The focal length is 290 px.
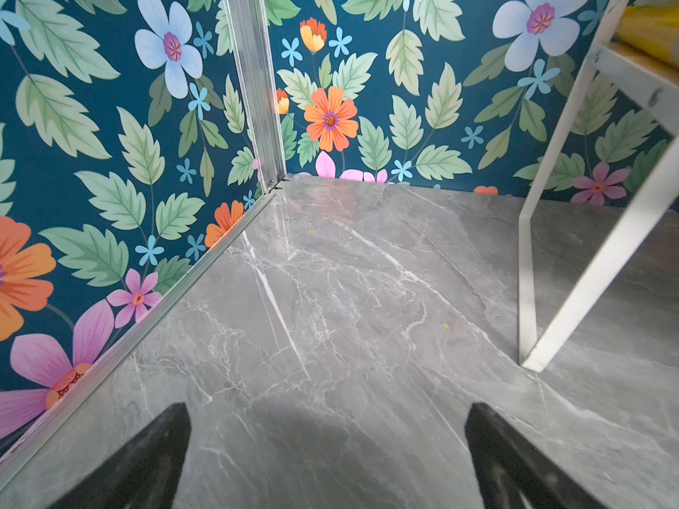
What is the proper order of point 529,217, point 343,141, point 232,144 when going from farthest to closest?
1. point 343,141
2. point 232,144
3. point 529,217

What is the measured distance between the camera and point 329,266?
296 mm

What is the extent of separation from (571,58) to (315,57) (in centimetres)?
31.0

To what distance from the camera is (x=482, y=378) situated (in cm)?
20.3

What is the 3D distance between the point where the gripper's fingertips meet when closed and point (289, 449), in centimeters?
9.9

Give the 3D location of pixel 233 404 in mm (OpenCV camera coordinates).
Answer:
(-73, 96, 190)

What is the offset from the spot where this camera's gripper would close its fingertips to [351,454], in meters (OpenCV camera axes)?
(0.011, 0.059, 0.073)

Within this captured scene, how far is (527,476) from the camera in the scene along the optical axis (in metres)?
0.067

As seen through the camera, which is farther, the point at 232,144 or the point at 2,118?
the point at 232,144

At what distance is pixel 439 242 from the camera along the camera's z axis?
0.321m

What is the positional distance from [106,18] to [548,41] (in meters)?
0.448

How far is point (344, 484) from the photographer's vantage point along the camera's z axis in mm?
156

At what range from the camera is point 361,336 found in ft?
0.755

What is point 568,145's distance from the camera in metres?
0.377

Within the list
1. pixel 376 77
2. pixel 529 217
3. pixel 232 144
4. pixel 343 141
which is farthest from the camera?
pixel 343 141

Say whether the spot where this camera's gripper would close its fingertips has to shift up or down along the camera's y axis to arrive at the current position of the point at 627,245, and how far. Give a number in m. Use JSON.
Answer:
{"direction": "up", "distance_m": 0.056}

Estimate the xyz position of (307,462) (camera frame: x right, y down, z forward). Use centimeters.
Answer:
(-1.9, 11.4, 16.4)

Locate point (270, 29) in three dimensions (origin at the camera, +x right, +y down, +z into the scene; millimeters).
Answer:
(-98, -298, 403)

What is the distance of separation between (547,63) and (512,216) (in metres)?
0.166

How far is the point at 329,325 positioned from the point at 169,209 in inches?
9.61

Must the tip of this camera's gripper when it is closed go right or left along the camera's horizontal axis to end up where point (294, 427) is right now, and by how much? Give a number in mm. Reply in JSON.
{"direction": "left", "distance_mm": 25}

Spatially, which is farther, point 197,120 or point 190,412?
point 197,120

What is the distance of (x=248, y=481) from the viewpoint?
15.7 cm

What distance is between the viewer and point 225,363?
0.214 m

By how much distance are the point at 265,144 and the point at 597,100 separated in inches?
17.61

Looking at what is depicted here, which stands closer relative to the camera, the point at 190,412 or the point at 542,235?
the point at 190,412

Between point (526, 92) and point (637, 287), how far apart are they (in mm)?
237
